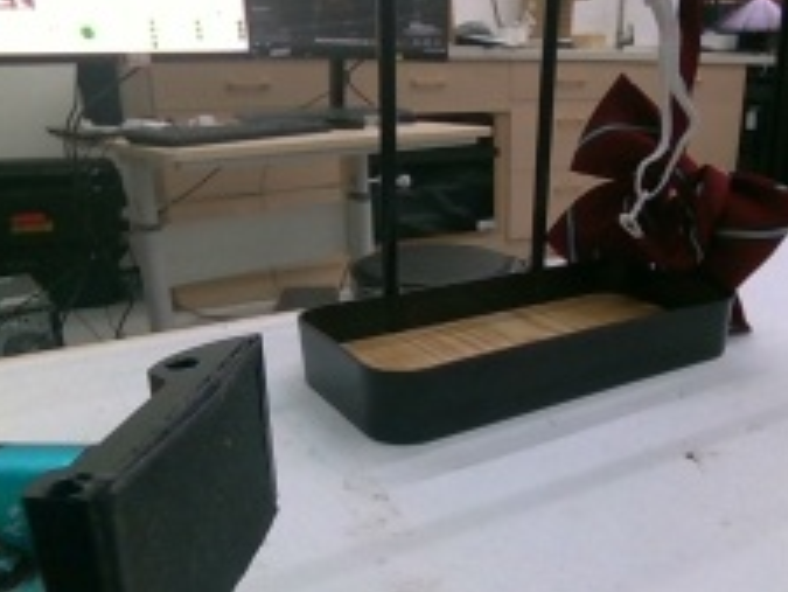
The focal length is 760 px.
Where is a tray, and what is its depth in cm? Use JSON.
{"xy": [621, 331], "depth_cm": 33.2}
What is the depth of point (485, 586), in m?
0.21
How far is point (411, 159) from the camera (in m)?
2.73
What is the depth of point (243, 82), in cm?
239.2
